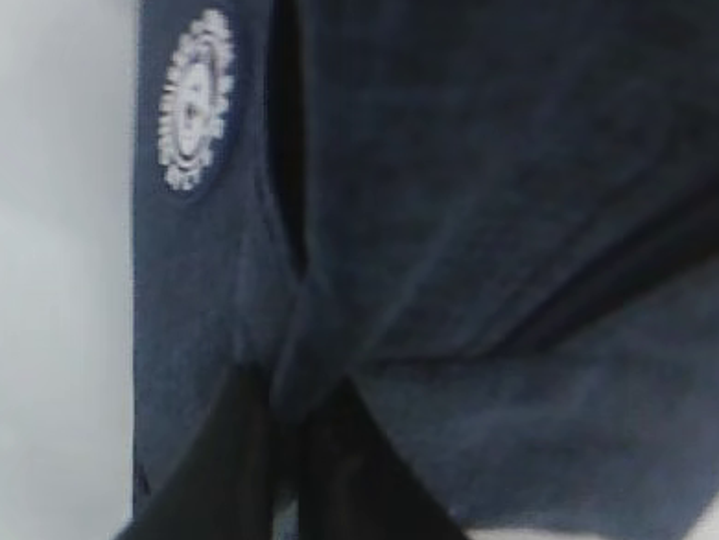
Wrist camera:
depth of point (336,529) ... 8cm
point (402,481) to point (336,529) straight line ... 1cm
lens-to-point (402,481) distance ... 9cm
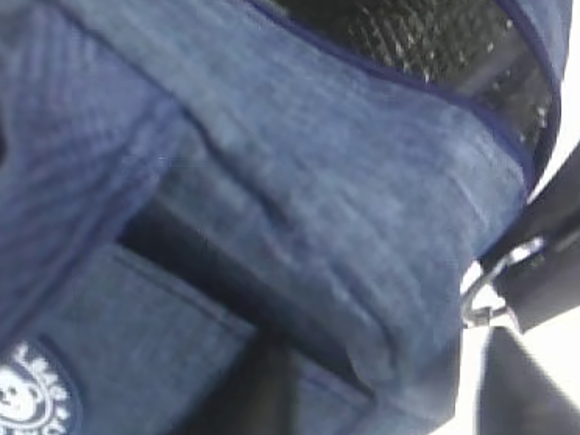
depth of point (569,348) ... 30cm
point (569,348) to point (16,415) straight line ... 22cm
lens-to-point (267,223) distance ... 10cm
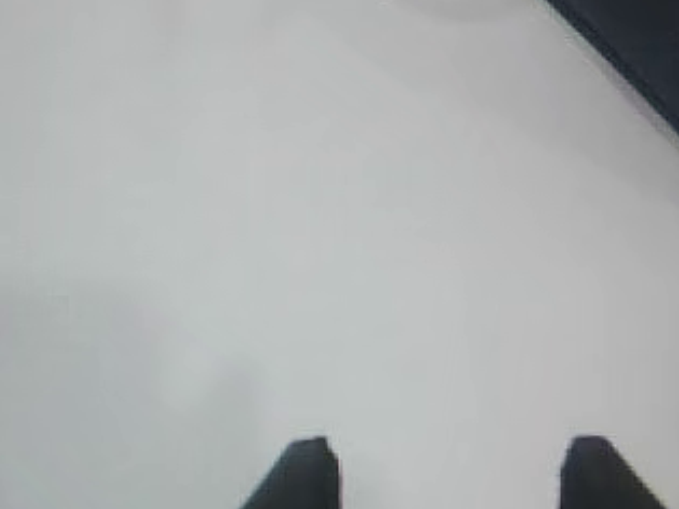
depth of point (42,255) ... 45cm
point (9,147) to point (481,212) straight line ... 22cm
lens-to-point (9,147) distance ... 49cm
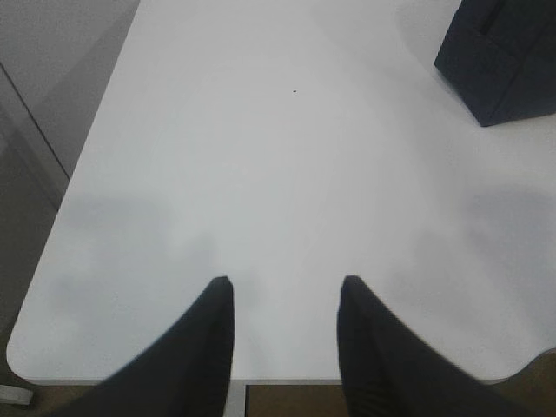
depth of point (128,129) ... 40cm
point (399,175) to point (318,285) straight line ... 12cm
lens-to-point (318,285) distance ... 30cm
